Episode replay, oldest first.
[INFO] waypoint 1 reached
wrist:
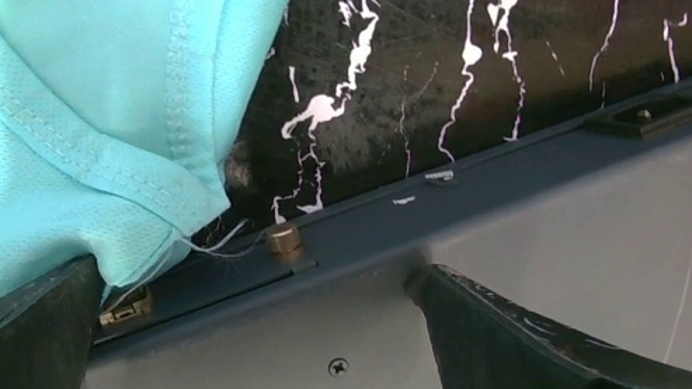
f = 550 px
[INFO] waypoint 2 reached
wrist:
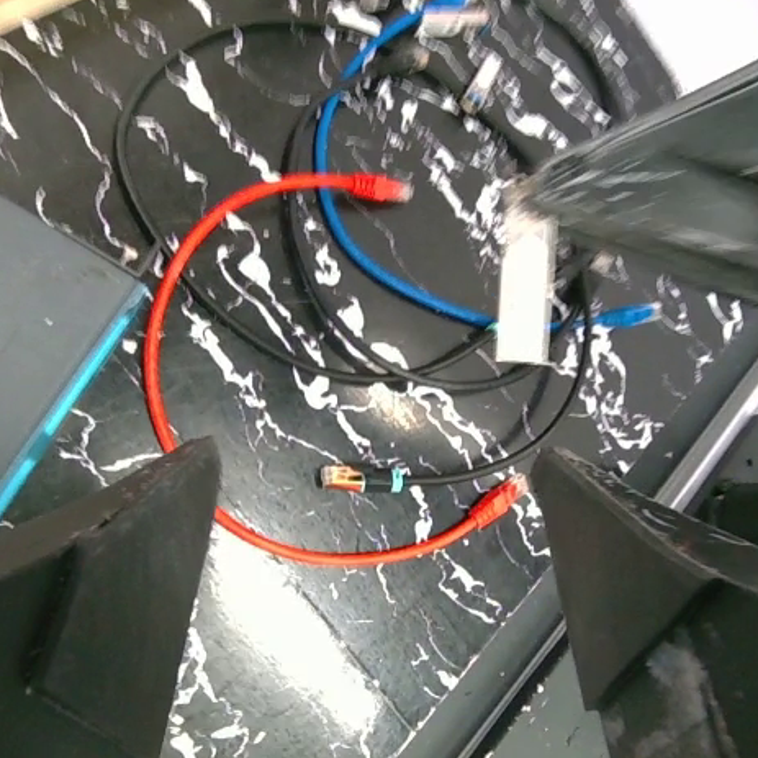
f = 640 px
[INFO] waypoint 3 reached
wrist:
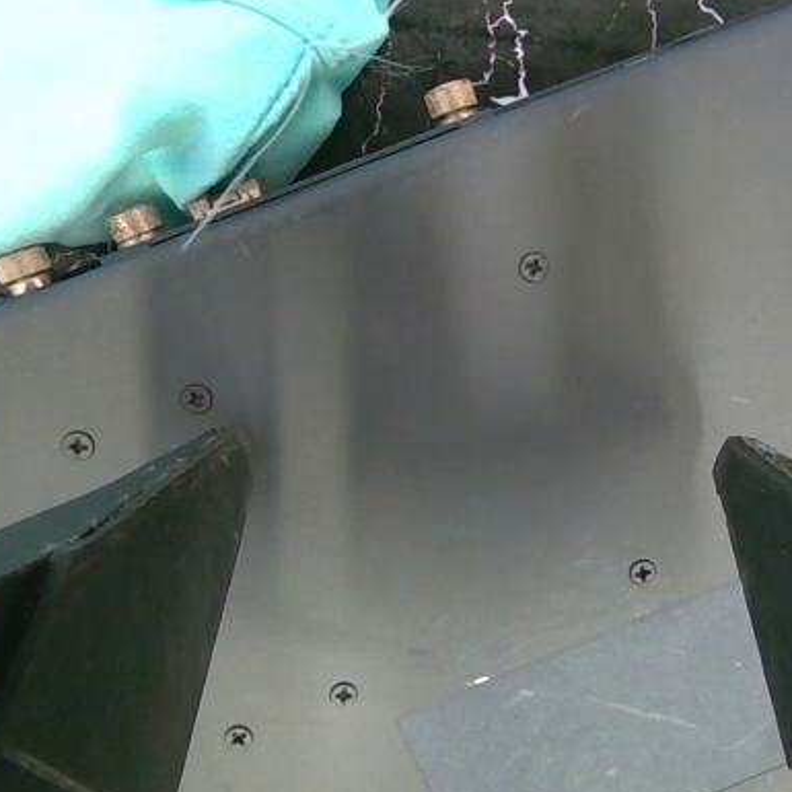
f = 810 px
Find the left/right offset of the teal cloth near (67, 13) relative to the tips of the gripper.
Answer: Probably 0.080 metres to the left.
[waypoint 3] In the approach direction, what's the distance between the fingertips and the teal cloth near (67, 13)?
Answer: About 0.062 metres.
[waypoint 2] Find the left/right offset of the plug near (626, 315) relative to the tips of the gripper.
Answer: Best guess: 0.167 metres to the right.
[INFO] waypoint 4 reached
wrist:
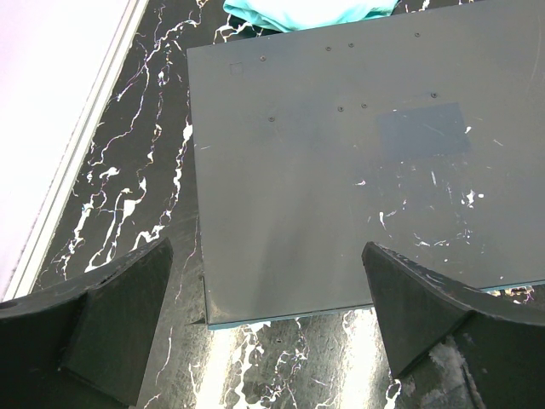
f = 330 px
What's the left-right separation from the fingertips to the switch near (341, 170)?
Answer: 0.063 metres to the right.
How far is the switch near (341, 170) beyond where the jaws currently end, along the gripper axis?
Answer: 0.144 metres or so.
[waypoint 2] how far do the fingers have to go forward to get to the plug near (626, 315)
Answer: 0.243 metres.
